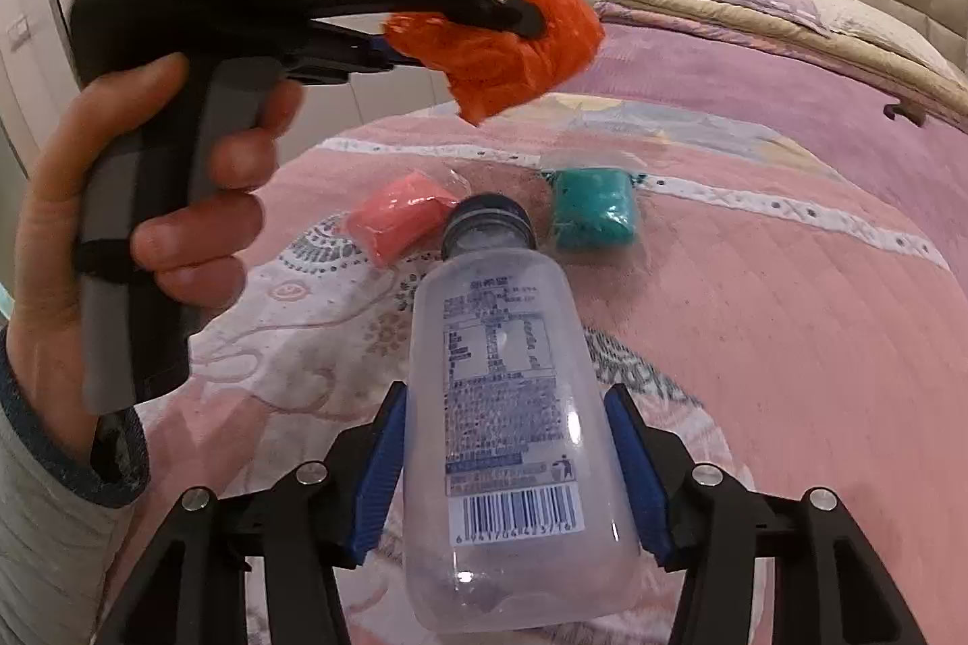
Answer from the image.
Prompt: Would the left-right distance between the pink packet at column 398, row 216 and the teal packet at column 594, row 209 start shrinking if the pink packet at column 398, row 216 rolled toward the right of the picture?
Response: yes

Prompt: Counting the teal packet at column 594, row 209 and the pink packet at column 398, row 216, how many lie further left in the image than the pink packet at column 398, row 216: one or none?
Response: none

